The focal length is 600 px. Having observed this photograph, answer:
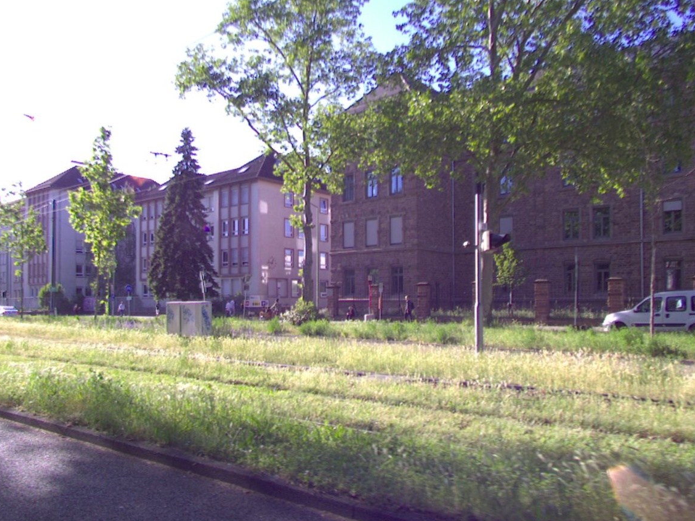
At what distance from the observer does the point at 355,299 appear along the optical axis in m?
48.6

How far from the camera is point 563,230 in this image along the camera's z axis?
44750mm

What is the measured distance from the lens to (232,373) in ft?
34.9

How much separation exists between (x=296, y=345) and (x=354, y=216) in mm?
34398

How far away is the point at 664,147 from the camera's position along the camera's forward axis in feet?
69.0

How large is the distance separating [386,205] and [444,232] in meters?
5.41

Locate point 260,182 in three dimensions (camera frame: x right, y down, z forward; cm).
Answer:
(-923, -803, 6327)

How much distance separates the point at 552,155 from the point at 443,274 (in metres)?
26.8

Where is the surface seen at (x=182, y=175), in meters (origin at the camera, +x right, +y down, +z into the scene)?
(-16.03, -7.99, 57.49)

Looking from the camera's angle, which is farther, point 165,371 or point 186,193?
point 186,193

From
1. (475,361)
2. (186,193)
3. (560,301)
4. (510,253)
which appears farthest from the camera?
(186,193)

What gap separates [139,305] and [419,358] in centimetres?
6627

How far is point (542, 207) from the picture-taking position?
1792 inches

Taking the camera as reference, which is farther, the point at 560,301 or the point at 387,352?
the point at 560,301

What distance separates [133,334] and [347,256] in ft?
102

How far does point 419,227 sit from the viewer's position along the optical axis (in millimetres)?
45972

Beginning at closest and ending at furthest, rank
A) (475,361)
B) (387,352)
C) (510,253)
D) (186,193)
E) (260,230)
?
1. (475,361)
2. (387,352)
3. (510,253)
4. (186,193)
5. (260,230)

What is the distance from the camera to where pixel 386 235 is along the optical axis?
47120 mm

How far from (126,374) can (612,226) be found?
128 ft

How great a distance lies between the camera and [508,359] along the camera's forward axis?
11.1m

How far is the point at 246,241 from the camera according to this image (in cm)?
6355

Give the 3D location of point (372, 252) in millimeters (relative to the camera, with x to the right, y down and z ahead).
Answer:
(1887, -576, 47755)

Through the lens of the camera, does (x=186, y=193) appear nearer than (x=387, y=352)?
No
